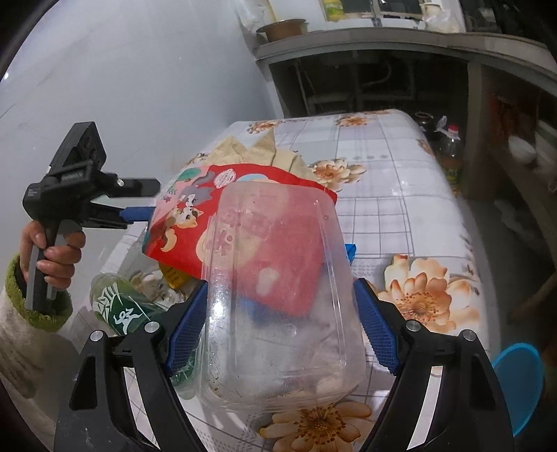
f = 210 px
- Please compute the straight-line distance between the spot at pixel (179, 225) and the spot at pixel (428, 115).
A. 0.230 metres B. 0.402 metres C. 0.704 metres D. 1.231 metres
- D
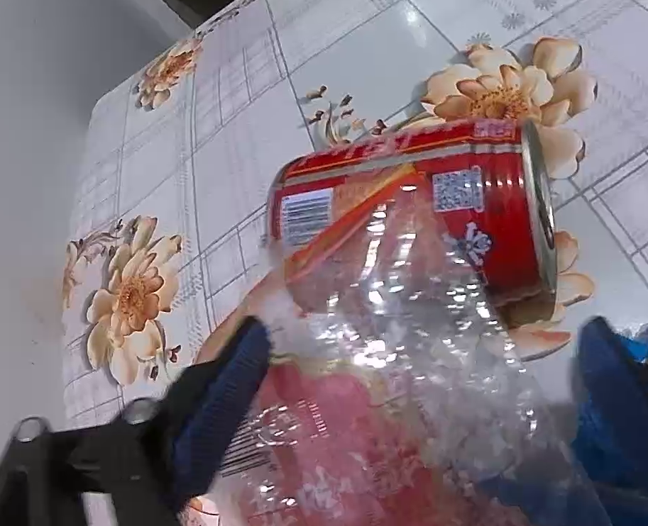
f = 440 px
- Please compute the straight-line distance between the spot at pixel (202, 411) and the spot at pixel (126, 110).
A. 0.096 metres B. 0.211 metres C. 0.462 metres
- C
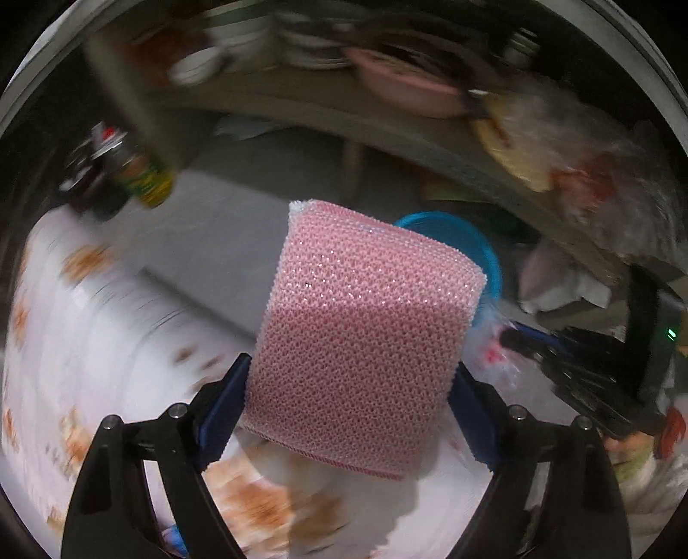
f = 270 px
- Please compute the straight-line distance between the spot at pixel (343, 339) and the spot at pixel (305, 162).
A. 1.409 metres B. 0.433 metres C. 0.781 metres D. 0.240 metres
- C
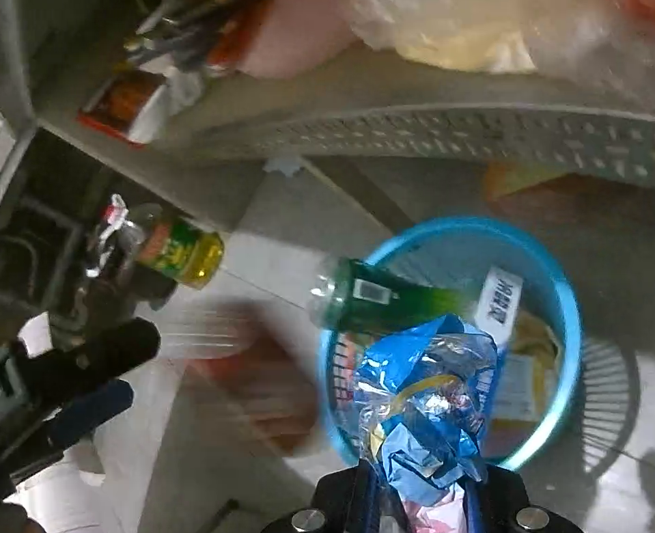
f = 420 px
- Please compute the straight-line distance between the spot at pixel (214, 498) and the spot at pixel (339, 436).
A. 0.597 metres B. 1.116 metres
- A
